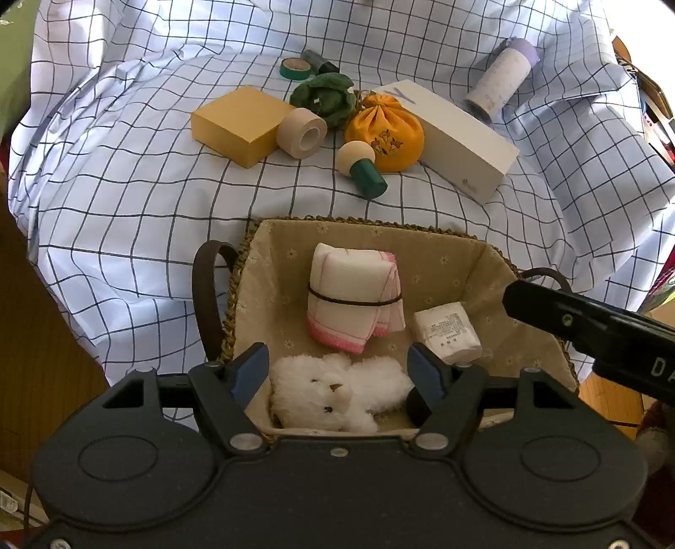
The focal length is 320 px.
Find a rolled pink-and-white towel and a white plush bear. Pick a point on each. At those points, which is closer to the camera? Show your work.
Rolled pink-and-white towel: at (355, 296), depth ≈ 23.2 cm
White plush bear: at (333, 393), depth ≈ 18.9 cm
Comparison: 18.9 < 23.2
Closer: white plush bear
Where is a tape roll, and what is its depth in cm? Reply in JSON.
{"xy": [302, 133], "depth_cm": 26.9}
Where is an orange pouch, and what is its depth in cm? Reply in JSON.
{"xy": [386, 131], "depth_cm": 27.7}
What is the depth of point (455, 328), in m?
0.260
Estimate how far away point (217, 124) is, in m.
0.254
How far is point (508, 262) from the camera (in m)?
0.261
